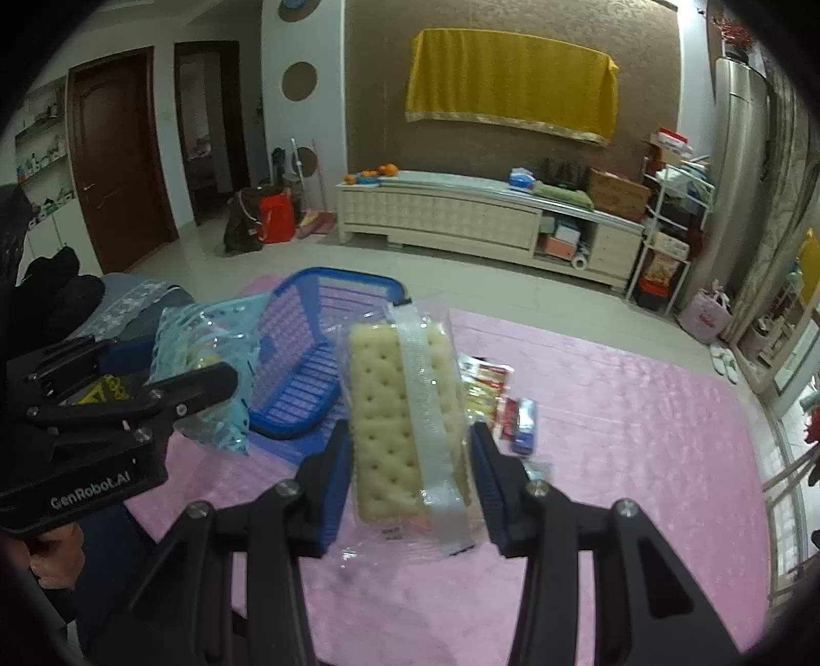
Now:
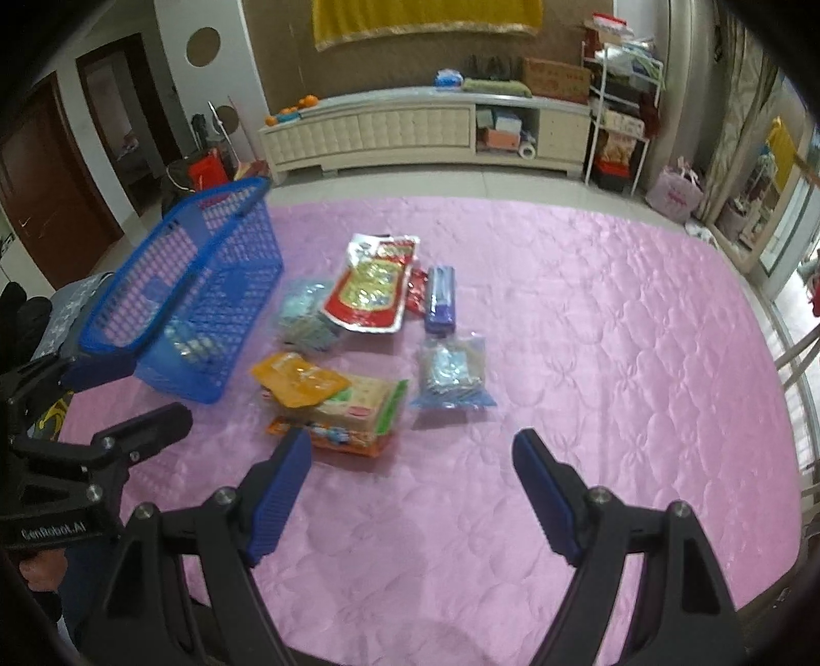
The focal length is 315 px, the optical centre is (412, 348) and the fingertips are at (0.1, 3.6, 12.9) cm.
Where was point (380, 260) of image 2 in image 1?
[479, 382]
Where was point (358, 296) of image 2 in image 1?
[464, 413]
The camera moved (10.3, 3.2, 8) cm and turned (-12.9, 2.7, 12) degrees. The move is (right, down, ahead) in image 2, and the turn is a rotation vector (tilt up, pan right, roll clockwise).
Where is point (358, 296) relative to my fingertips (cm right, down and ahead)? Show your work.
In image 1: (464, 413)
Lens distortion: small
With the camera's turn undone = (464, 413) rotated by (12.9, -2.7, -12) degrees = (453, 331)
Disparity in x = 453 − 358 = 95 px
Pixels from centre = 453 − 412 = 41 px
Depth = (focal length × move right − pixels from centre × move ahead) / disparity = (315 × 10.3 − 41 × 8) / 95 = (3244.5 − 328) / 95 = 2916.5 / 95 = 30.7 cm
Right of the camera = (x − centre x) × depth / focal length = (358 − 412) × 30.7 / 315 = -5.3 cm
Down from the camera = (y − centre y) × depth / focal length = (296 − 348) × 30.7 / 315 = -5.1 cm
Offset = (right, down, depth) − fingertips = (-5.3, -5.1, 30.7) − (0.1, 3.6, 12.9) = (-5.4, -8.7, 17.8) cm
Would the fingertips close on that exact spot? no
